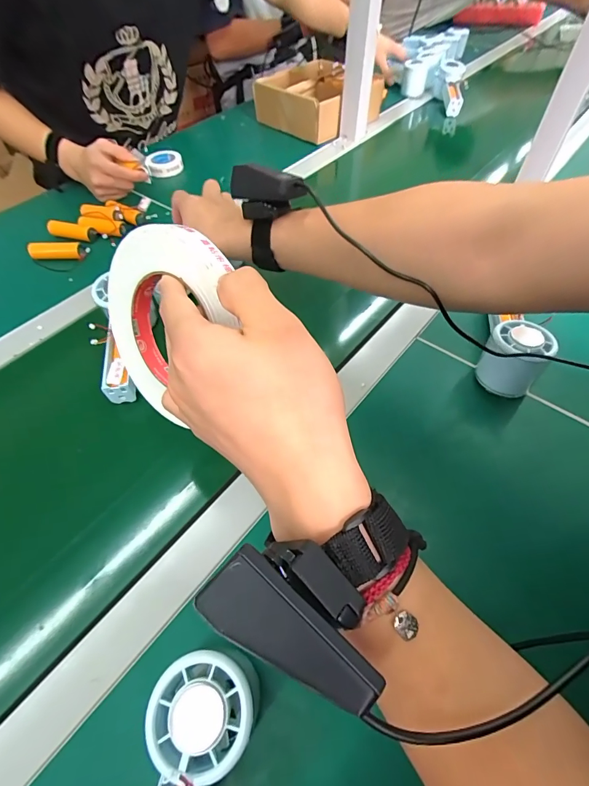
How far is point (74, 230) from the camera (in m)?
0.562
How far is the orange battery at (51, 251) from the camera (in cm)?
54.5
